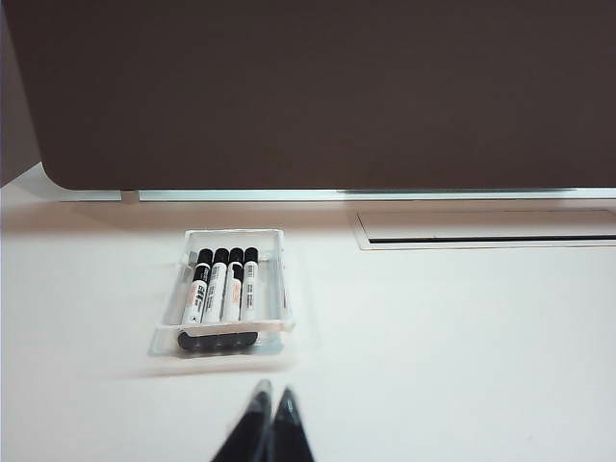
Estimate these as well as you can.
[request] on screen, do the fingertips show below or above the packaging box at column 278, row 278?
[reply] below
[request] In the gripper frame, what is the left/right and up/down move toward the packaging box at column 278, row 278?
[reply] 1.2 inches left, then 6.4 inches down
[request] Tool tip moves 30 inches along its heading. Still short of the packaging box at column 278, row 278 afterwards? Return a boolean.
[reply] false
